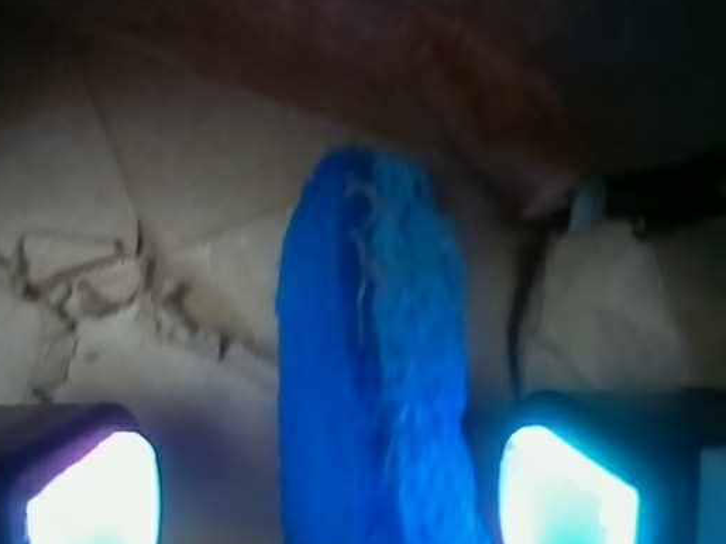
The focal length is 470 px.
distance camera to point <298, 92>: 9.2 centimetres
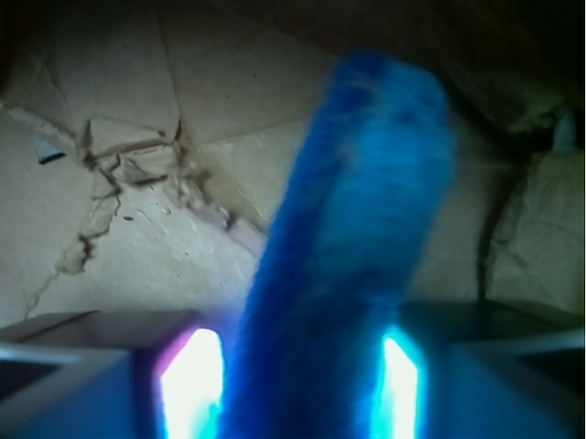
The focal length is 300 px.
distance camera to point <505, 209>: 6.4 centimetres
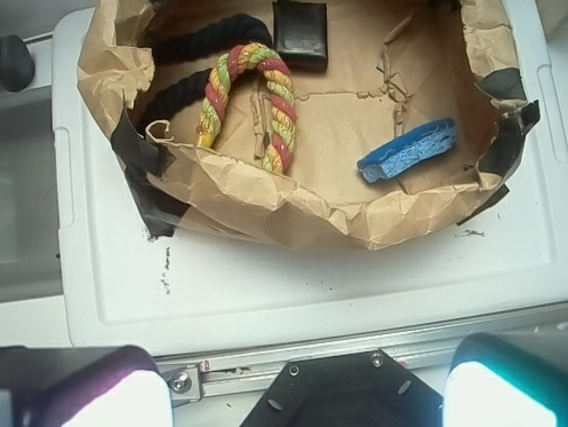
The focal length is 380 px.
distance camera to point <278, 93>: 28.6 centimetres
